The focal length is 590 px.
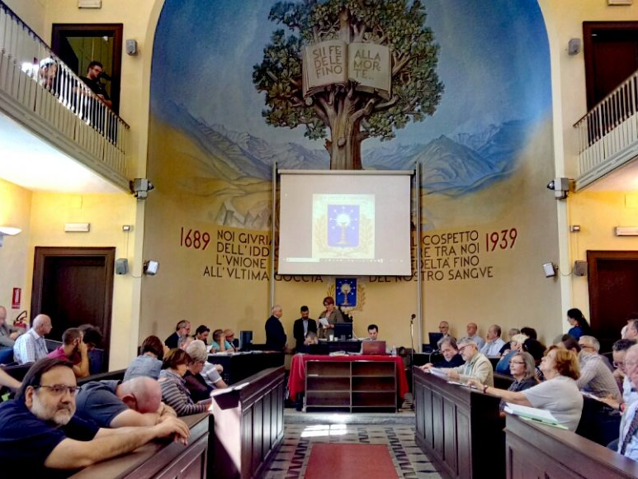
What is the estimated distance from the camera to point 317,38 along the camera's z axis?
11315 millimetres

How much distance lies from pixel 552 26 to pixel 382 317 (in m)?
5.79

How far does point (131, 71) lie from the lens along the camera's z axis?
878 centimetres

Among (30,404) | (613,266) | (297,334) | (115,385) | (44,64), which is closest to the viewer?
(30,404)

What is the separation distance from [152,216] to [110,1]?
10.8ft

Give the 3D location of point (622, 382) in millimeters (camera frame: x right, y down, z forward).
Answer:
(2478, 1168, 4783)

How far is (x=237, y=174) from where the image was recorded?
440 inches

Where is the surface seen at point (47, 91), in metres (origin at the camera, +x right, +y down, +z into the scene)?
(-2.98, -1.63, 6.57)

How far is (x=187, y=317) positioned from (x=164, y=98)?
11.7ft

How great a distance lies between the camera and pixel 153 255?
9014mm

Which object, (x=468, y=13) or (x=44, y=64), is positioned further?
(x=468, y=13)

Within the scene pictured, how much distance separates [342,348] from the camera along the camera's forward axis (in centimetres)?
842

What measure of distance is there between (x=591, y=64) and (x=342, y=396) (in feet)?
19.6

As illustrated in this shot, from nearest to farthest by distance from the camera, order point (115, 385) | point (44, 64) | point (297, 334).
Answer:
point (115, 385) < point (44, 64) < point (297, 334)

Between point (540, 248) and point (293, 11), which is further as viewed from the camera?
point (293, 11)

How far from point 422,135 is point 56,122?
22.8 feet

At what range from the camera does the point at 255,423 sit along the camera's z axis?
4.71 m

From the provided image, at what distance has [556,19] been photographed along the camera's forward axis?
8.67 metres

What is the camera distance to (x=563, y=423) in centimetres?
344

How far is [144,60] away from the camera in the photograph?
8.83m

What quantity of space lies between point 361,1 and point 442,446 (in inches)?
350

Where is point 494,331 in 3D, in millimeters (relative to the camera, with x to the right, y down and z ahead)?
(2788, 1459, 9336)
